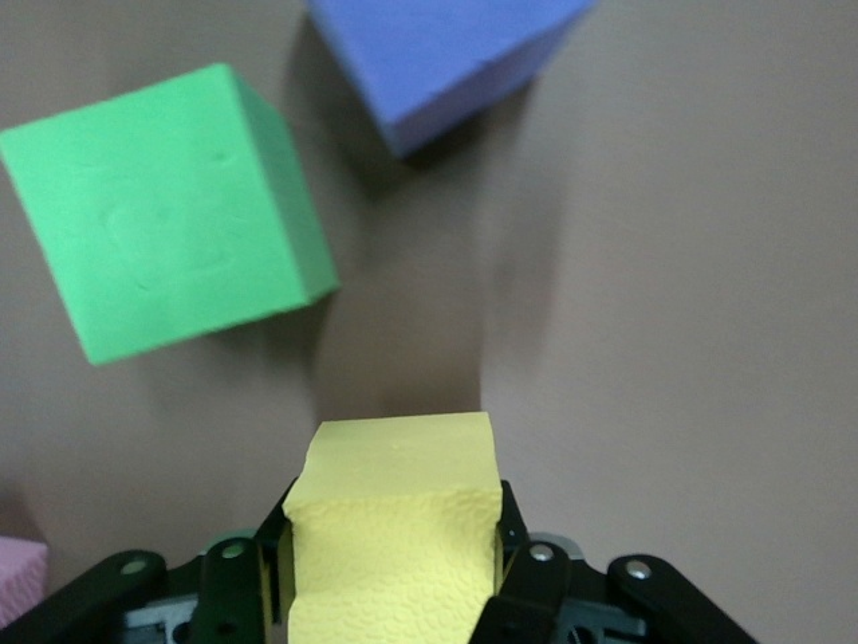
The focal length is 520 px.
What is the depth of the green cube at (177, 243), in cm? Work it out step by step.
Physical size: about 6.1 cm
Opposite edges: (130, 93), (205, 332)
Size in the image = sqrt((205 - 130)^2 + (332 - 93)^2) = 250 px
Distance from the camera = focal length * physical size / size in the image = 520 * 6.1 / 250 = 12.7 cm
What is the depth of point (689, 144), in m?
0.190
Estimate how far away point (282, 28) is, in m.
0.177
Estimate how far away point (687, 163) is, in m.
0.191
